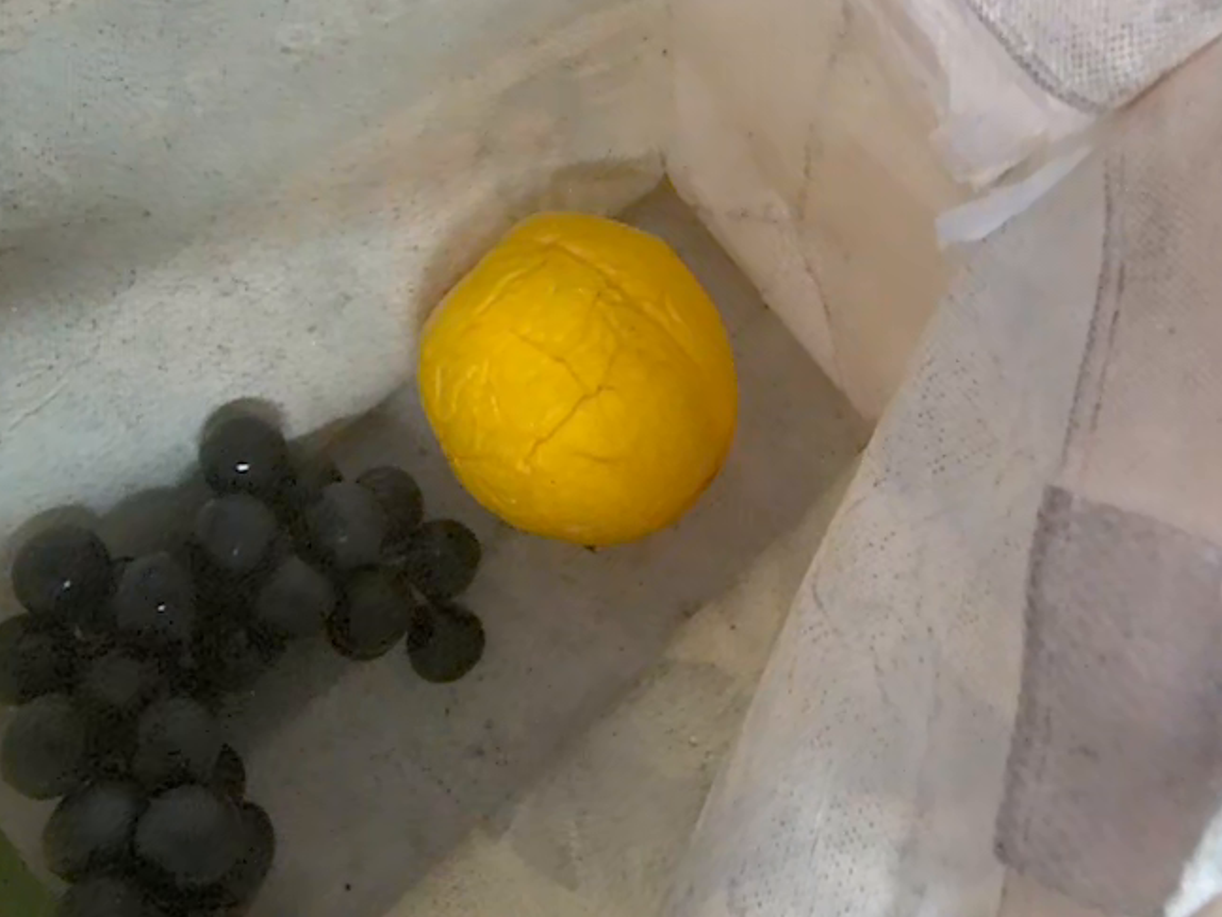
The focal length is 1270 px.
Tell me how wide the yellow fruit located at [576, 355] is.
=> 0.072 metres or so.
